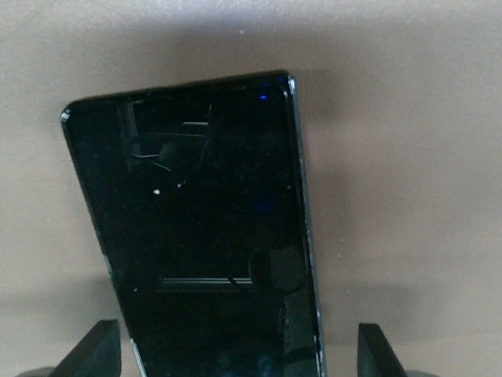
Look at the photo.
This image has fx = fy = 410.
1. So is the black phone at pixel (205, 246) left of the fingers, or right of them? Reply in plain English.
Left.
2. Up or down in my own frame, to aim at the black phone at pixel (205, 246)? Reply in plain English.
Up from the camera's view.
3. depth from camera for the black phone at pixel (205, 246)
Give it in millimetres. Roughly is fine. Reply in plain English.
Approximately 136 mm.
